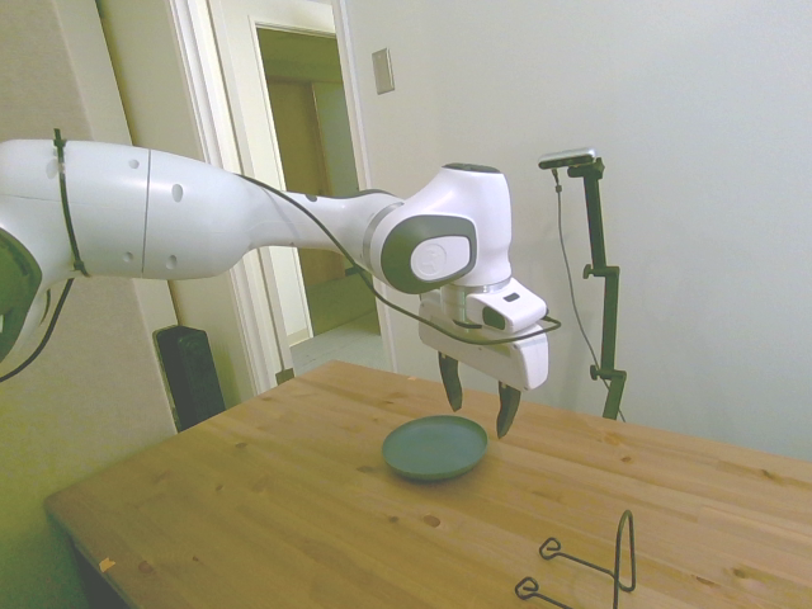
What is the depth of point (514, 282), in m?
0.599
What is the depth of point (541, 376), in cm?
57.3
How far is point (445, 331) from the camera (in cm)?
66.1
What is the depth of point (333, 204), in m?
0.577
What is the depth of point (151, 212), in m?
0.375
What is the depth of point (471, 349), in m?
0.632
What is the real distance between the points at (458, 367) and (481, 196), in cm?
26.4
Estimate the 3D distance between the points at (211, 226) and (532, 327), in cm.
35.5
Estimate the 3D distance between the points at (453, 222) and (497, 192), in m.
0.066
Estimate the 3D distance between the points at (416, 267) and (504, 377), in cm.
19.2
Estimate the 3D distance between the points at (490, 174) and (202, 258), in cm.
30.0
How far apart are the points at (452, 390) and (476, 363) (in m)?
0.089
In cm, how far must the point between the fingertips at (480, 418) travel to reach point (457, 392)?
4.7
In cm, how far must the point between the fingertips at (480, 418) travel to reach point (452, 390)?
5.4
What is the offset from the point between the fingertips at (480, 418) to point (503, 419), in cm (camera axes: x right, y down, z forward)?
2.1, -1.1, -5.5
